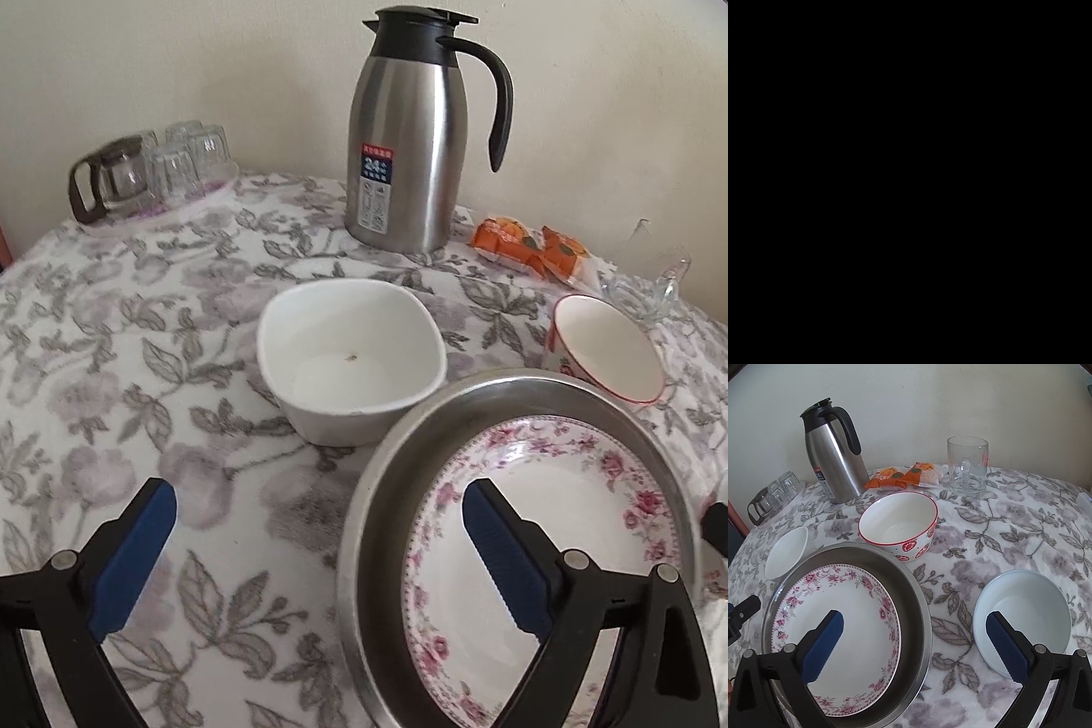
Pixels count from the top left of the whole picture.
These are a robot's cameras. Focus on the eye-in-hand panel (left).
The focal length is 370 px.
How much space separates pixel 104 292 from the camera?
1.078 feet

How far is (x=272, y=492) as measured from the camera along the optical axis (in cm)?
21.7

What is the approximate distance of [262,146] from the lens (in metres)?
0.539

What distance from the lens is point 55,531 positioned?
16.9 centimetres

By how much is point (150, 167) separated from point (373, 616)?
1.792 ft

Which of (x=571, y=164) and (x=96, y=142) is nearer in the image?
(x=571, y=164)

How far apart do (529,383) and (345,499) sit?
0.135 metres

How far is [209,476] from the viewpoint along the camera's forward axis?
21.8 centimetres

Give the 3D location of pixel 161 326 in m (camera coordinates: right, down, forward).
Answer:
(-0.178, -0.036, 0.294)

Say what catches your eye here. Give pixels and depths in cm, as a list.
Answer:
- square bowl (349, 357): 29.4 cm

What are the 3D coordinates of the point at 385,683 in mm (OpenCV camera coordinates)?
(14, 125, 107)

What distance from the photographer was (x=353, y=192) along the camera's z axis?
383 mm

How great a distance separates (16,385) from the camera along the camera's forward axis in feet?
0.778

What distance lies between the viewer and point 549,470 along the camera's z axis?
0.665ft

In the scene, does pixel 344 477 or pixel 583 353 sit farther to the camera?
pixel 583 353

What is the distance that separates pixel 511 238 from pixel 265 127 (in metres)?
0.429

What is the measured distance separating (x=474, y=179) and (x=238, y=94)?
405 mm

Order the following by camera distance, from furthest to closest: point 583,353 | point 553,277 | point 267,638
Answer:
1. point 553,277
2. point 583,353
3. point 267,638
